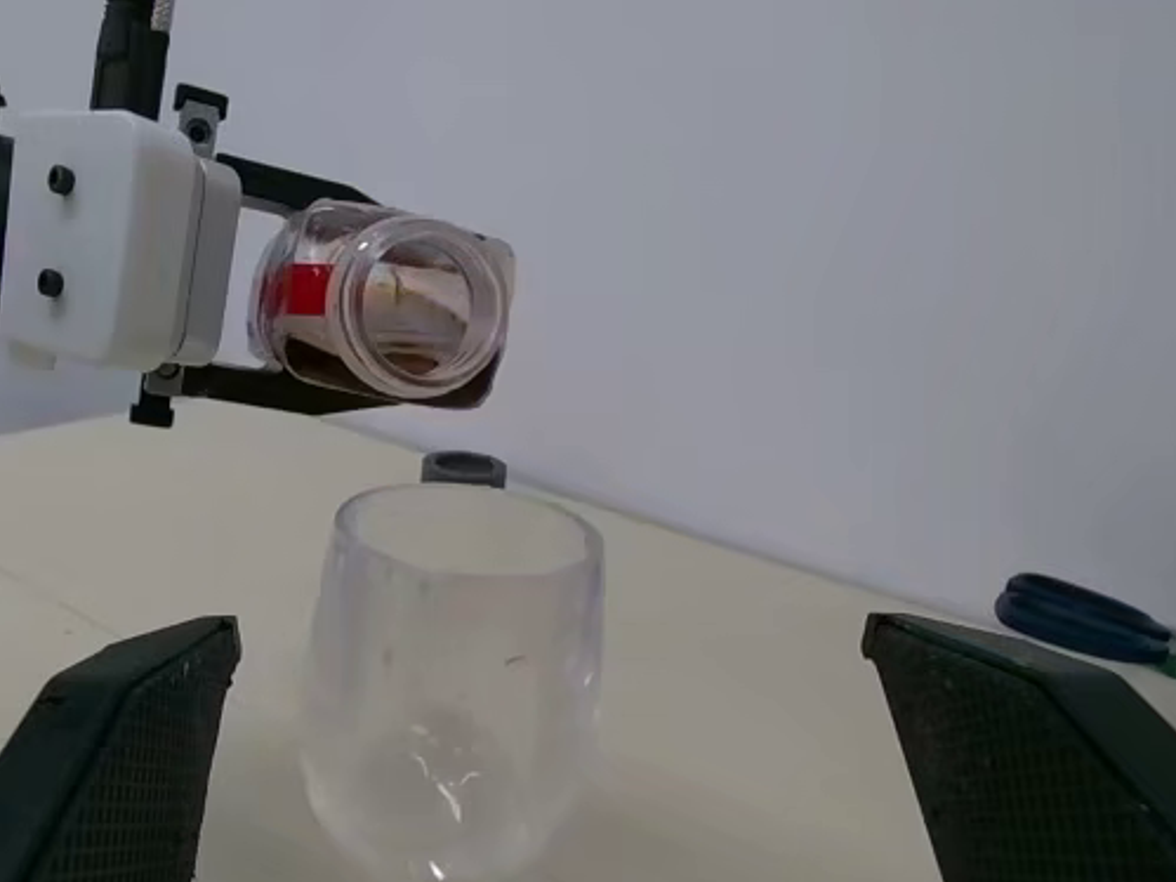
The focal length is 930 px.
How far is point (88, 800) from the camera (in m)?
0.07
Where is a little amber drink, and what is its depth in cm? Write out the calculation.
Location: (335, 361)
Opposite edges: (257, 272), (504, 334)
Span in pixels = √((504 - 257)² + (334 - 272)²) = 255 px
Physical span ≈ 5.9 cm
Distance from the camera = focal length · physical span / span in pixels = 930 · 5.9 / 255 = 21.5 cm
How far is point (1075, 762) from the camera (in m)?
0.07
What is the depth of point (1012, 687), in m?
0.08
